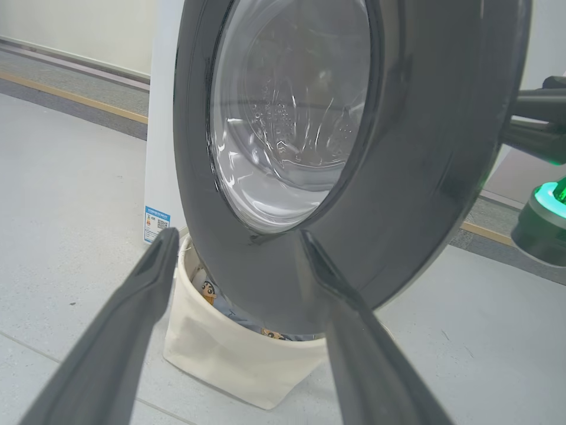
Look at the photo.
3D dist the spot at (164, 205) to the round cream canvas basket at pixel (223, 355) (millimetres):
342
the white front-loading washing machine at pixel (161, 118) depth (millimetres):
521
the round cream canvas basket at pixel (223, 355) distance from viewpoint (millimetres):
449
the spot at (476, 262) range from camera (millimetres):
1221
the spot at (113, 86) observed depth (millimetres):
1290
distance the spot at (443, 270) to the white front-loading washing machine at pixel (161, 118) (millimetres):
1047
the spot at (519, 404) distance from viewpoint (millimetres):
703
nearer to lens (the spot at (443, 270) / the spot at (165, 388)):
spot at (165, 388)
